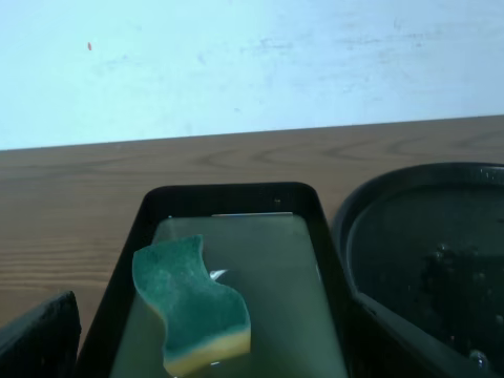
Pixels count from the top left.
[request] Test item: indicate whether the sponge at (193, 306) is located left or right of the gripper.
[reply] Left
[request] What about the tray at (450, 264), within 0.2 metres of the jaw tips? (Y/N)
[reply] N
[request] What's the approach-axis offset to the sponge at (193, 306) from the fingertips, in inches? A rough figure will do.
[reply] 5 inches
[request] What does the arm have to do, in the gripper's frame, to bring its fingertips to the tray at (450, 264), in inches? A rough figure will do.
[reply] Right: 9 inches, down: 5 inches, forward: 7 inches
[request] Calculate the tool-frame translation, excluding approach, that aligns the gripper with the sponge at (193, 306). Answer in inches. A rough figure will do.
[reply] Left: 1 inch; down: 5 inches
